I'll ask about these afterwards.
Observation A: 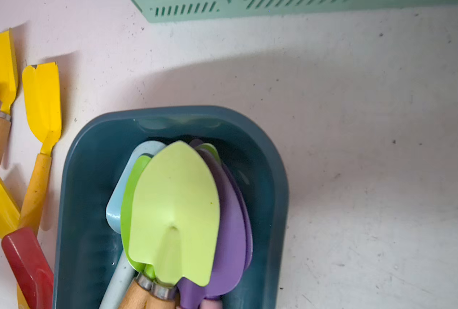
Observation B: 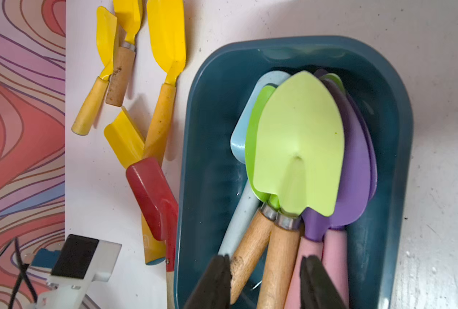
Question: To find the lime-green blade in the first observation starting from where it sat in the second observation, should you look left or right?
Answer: Left.

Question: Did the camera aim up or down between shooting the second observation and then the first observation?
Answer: Up.

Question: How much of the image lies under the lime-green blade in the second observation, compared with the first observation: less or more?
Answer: More.

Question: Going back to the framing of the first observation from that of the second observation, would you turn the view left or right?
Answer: Right.

